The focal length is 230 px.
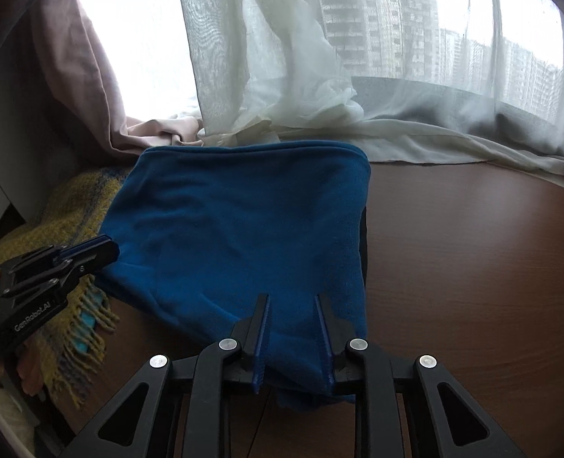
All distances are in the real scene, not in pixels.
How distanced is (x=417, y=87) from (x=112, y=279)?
0.54 metres

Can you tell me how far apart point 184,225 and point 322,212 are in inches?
4.32

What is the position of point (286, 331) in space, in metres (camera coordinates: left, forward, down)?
(-0.002, 0.128, 0.060)

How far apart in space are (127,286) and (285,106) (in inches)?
14.81

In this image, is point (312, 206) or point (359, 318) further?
point (312, 206)

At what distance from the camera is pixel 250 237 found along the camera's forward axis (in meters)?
0.17

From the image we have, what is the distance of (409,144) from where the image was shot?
346mm

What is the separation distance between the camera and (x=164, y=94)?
0.46 metres

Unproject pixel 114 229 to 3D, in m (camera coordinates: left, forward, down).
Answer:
(0.166, 0.186, -0.001)

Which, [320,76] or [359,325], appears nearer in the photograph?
[359,325]

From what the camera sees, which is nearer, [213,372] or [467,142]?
[213,372]

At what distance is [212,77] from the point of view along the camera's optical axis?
30.0 centimetres

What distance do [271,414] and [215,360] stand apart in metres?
0.15

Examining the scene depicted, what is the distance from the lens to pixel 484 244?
0.20 m

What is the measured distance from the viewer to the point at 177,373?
0.06 m

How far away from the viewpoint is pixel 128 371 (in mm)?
197

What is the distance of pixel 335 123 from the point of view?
0.37m

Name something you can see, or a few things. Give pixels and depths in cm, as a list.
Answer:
- blue fleece pants (235, 219): 17.6 cm
